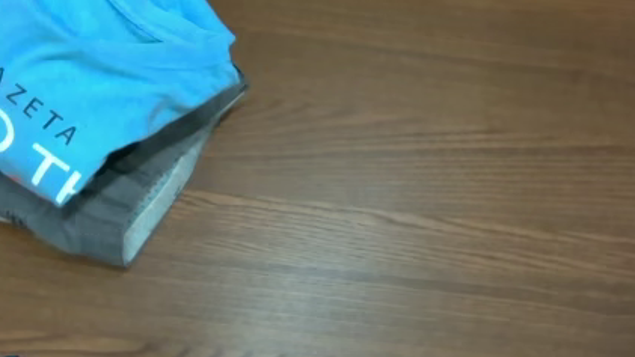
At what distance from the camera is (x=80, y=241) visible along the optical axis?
1.340ft

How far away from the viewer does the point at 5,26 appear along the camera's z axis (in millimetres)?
339

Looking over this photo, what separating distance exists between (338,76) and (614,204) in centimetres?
36.4

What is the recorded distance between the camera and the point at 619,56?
69.4 centimetres

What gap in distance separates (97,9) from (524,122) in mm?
500

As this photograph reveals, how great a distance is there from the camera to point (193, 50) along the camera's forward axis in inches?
15.75

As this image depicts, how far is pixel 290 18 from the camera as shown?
61.7cm

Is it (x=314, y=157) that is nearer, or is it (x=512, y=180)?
(x=314, y=157)

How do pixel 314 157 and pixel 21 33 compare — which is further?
pixel 314 157

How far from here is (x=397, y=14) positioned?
2.131ft

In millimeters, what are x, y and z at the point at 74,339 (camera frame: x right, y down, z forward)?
(-237, 157, 447)

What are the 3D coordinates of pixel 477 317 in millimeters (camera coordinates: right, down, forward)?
(171, 150, 537)

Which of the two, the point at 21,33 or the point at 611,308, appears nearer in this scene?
the point at 21,33

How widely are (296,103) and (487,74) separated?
24.9 centimetres

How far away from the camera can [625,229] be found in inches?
23.93

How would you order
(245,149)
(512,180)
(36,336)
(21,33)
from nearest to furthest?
(21,33)
(36,336)
(245,149)
(512,180)

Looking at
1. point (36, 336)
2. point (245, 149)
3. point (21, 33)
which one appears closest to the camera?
point (21, 33)

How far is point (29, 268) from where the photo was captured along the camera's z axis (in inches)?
18.12

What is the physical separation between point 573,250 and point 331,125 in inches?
12.35

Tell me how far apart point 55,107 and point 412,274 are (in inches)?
15.16

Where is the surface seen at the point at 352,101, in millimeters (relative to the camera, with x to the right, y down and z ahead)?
(39, -90, 595)

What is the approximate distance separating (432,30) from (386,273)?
0.320 m

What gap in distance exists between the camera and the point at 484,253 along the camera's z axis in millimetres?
563
